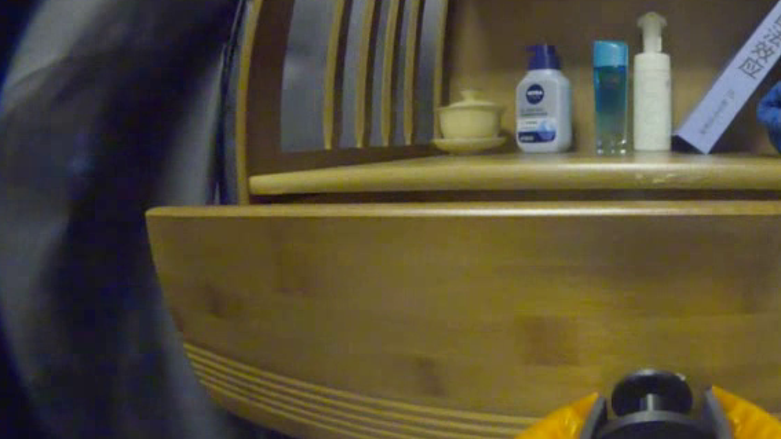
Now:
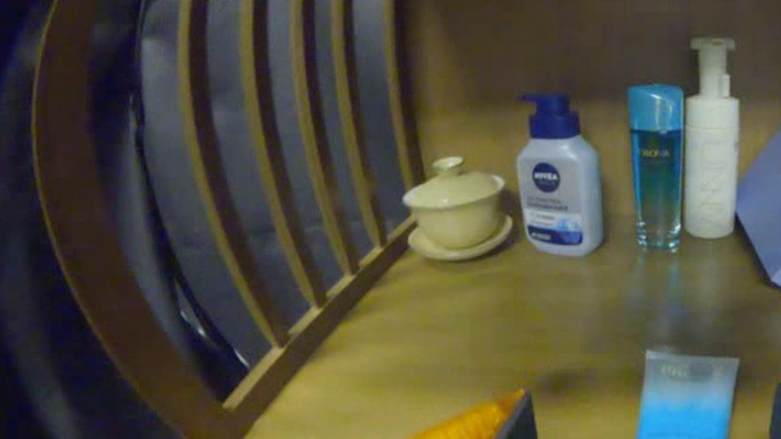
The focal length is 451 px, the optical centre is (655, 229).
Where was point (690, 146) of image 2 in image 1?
[635, 84]
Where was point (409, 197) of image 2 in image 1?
[438, 112]
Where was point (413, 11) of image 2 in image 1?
[460, 6]
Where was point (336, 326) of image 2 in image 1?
[368, 161]
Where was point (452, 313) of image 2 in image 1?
[455, 157]
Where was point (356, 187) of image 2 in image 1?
[404, 97]
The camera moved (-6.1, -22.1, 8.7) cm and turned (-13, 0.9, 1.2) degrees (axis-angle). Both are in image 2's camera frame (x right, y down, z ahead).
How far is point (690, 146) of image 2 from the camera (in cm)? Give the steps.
Same point in image 1: (635, 84)
Lens distortion: too large to triangulate
Depth ≈ 35.2 cm
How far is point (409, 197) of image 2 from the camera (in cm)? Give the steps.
Same point in image 1: (438, 112)
Lens distortion: too large to triangulate
Depth ≈ 31.7 cm
